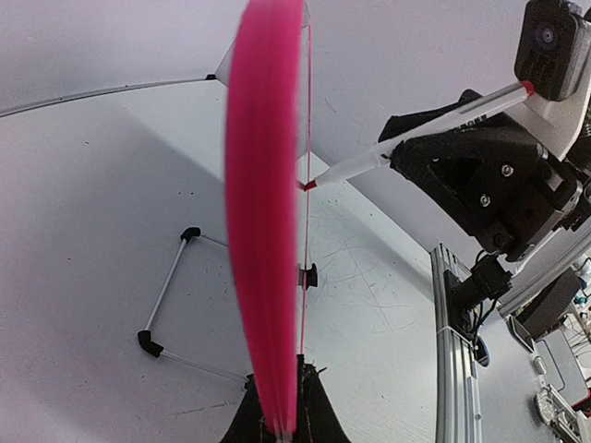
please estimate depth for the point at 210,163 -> 47.6 cm
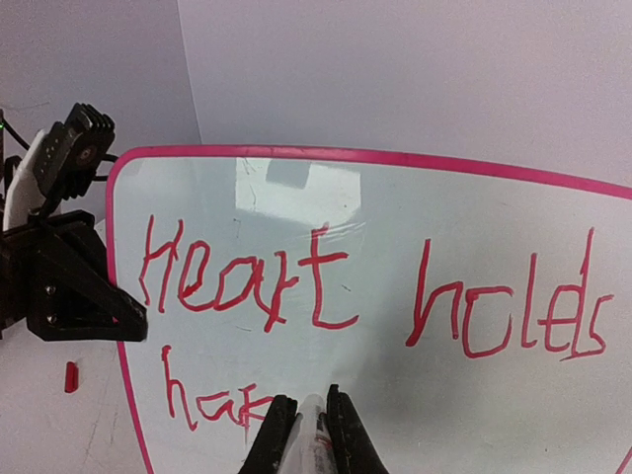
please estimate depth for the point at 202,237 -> 15.7 cm
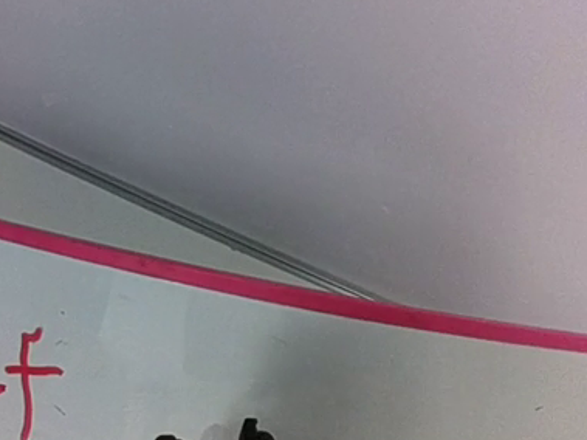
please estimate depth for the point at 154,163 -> 63.3 cm
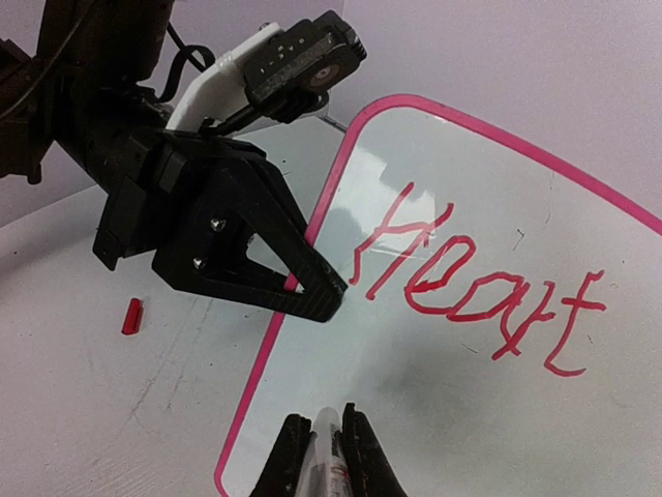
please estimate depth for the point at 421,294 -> 14.6 cm
